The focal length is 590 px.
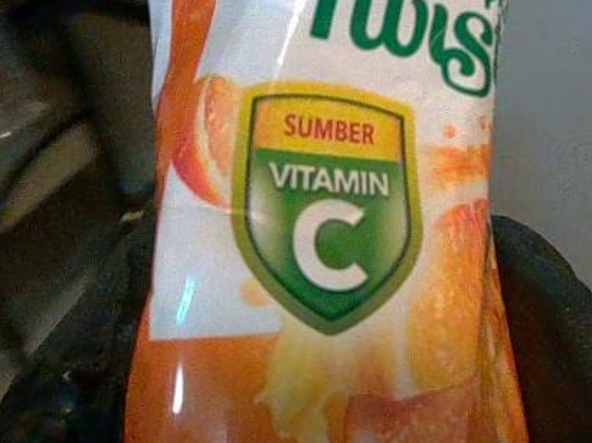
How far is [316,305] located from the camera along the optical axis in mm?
62

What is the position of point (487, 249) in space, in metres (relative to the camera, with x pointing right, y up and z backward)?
(0.023, -0.003, -0.071)

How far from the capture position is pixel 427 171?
0.07 meters

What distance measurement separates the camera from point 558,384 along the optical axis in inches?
2.62

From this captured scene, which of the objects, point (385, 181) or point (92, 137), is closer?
point (385, 181)

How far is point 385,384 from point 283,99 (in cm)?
3.2

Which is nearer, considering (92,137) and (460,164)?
(460,164)

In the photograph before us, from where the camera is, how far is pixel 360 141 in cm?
6.4

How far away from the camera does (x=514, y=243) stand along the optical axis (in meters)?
0.08

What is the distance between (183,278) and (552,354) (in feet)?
0.14

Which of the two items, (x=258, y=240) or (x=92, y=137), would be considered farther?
(x=92, y=137)

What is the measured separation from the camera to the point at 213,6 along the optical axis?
0.218 feet

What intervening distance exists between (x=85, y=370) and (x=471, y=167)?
0.05 m

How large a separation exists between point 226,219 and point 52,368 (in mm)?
25

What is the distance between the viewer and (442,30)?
67 millimetres

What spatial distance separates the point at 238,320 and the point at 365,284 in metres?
0.01

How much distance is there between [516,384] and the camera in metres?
0.07

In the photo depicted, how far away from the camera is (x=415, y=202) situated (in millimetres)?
65

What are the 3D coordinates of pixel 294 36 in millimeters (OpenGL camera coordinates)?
(0, 20, -63)

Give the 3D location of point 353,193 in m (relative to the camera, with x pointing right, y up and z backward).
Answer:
(0.006, 0.003, -0.063)

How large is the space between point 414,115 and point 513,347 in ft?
0.10
